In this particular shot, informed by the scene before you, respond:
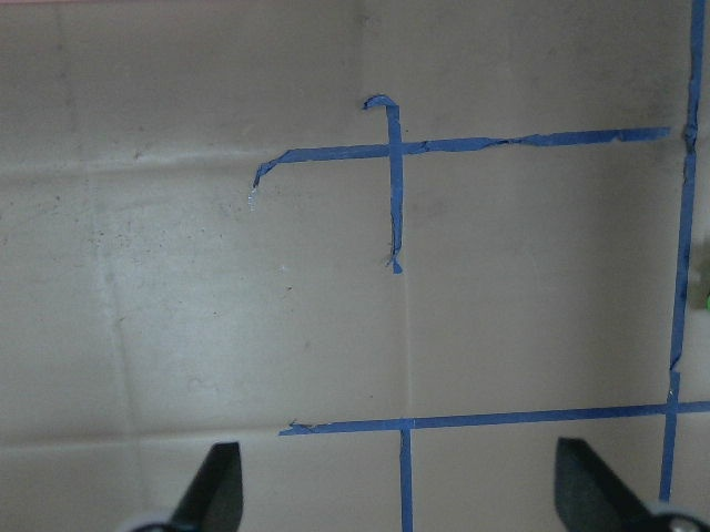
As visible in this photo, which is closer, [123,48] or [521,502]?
[123,48]

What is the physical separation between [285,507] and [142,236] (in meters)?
0.279

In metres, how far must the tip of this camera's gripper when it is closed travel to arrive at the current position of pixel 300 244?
0.285

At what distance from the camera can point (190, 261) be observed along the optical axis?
0.429 metres

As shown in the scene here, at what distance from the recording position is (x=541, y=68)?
401 mm

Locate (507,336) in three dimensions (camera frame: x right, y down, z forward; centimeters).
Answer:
(12.7, 6.4, 44.6)

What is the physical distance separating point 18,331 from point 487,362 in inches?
16.06

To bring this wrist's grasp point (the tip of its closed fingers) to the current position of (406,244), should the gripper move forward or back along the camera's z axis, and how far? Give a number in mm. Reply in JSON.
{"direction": "forward", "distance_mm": 269}

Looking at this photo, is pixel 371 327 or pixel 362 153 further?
pixel 371 327

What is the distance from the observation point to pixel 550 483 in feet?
1.562

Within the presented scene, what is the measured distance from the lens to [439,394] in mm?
456

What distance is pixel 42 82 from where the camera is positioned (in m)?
0.399

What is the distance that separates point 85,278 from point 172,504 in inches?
8.84

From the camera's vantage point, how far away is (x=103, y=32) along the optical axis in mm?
392

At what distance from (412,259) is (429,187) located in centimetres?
6.2

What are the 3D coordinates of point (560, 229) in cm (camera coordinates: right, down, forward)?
(16.6, -2.7, 42.7)

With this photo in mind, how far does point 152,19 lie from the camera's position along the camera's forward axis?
391 mm

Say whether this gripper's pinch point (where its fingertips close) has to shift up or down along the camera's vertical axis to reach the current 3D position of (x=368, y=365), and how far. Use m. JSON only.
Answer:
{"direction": "down", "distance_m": 0.030}

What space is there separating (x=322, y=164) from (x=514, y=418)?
28.2 centimetres

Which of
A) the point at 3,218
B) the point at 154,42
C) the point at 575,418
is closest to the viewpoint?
the point at 154,42

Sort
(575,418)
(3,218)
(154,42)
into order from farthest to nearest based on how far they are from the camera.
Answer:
(575,418) → (3,218) → (154,42)

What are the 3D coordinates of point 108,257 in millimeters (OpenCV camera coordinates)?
(-212, -4, 428)

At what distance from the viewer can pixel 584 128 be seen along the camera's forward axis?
0.411 metres

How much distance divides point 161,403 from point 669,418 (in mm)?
458

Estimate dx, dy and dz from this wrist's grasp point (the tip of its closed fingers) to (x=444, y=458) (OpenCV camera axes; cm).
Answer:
(6.5, 12.0, 31.0)

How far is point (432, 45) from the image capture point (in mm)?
397
